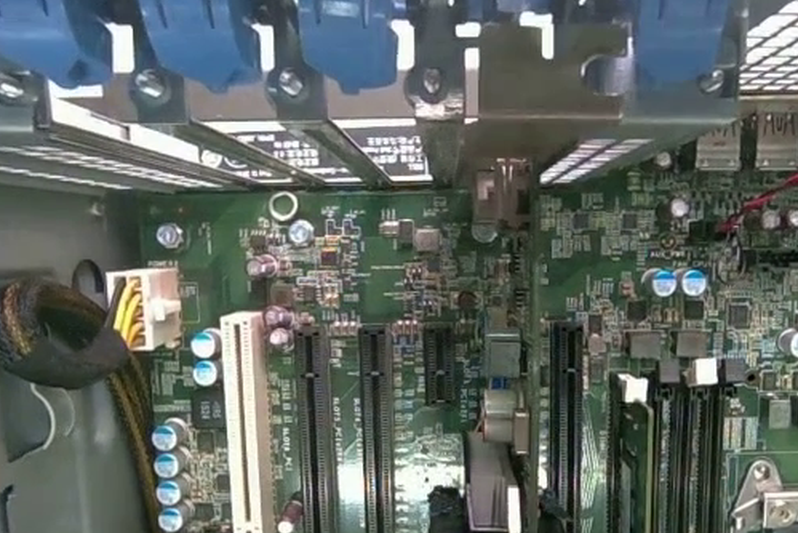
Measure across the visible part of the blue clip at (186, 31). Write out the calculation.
Physical span ≈ 1.2 cm
Edge pixels: (149, 40), (247, 17)
Apparent span = √((247 − 149)² + (40 − 17)²) = 101 px
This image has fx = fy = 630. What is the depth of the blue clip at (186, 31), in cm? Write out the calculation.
Depth = focal length × physical span ÷ apparent span = 630 × 1.2 ÷ 101 = 7.5 cm
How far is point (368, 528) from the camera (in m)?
0.210
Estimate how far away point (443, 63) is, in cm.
9.1
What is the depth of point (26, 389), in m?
0.157
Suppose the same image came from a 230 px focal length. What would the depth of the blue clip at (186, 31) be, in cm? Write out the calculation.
Depth = focal length × physical span ÷ apparent span = 230 × 1.2 ÷ 101 = 2.7 cm
